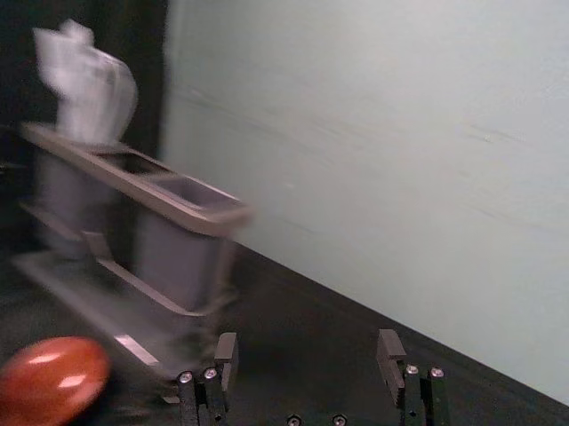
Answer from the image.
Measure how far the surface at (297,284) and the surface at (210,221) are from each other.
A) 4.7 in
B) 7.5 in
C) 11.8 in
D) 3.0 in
C
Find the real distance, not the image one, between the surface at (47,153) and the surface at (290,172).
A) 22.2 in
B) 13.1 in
A
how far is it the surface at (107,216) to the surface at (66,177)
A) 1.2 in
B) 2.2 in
B
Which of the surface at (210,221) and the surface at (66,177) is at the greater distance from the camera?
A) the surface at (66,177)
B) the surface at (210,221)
A
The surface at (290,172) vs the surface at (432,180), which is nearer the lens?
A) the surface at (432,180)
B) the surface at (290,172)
A
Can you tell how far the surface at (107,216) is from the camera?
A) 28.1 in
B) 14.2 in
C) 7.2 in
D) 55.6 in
B
